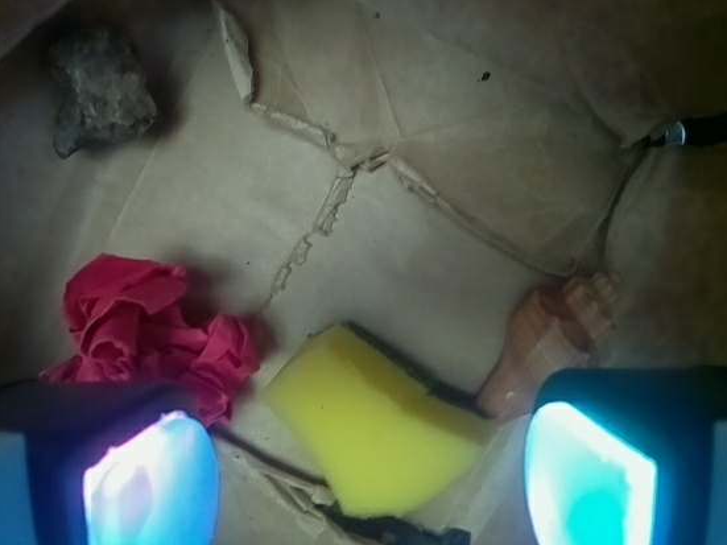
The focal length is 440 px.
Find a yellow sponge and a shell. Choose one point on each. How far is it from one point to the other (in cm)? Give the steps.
Yellow sponge: pixel (376, 429), depth ≈ 12.0 cm
Shell: pixel (548, 337), depth ≈ 12.9 cm
Difference across the image ≈ 5.7 cm
Depth difference = 12.9 - 12.0 = 0.9 cm
Total distance = sqrt(difference across the image^2 + depth difference^2) = sqrt(5.7^2 + 0.9^2) = 5.8 cm
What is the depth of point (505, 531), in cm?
15.1
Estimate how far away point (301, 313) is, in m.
0.151
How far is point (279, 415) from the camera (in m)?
0.125
